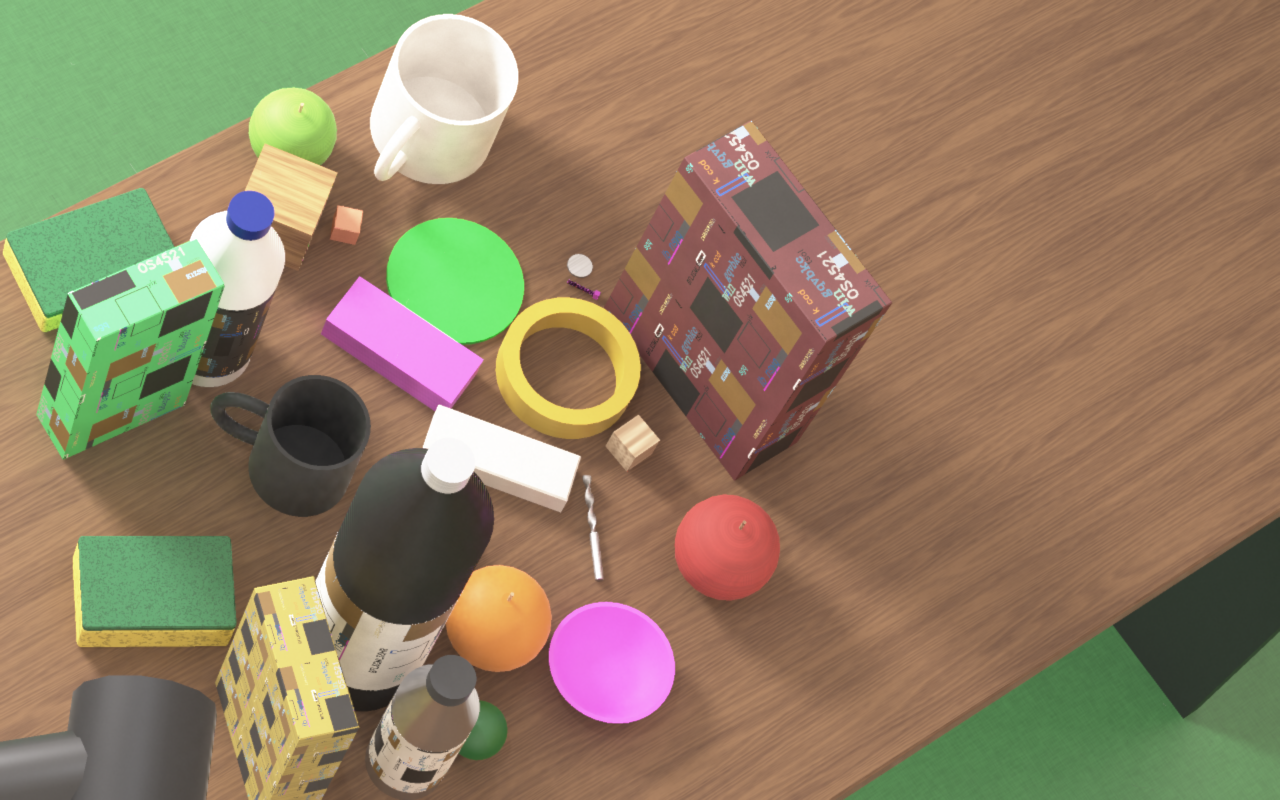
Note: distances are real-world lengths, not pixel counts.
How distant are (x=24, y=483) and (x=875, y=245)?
2.169 ft

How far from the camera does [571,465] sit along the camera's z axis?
2628 millimetres

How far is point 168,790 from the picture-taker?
204.4 cm

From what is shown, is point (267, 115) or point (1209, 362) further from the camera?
point (1209, 362)

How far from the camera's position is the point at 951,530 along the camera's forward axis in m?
2.71

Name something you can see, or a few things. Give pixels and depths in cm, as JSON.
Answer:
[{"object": "box", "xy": [286, 695], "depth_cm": 234.6}, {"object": "coin", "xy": [579, 265], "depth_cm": 272.1}]

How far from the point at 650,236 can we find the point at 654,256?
0.054 ft

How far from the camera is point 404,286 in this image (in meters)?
2.67

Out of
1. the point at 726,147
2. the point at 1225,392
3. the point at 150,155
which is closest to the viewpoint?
the point at 726,147

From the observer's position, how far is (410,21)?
3852mm

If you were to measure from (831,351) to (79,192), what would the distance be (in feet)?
4.42

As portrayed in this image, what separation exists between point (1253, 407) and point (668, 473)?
1.519ft

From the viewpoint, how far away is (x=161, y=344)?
2.47 metres

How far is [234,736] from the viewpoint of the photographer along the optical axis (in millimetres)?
2491

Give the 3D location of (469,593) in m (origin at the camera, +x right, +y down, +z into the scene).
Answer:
(-0.114, 0.129, 2.527)

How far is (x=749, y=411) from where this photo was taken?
2.61 meters

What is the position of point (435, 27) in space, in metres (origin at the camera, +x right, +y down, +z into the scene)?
(-0.145, -0.265, 2.690)
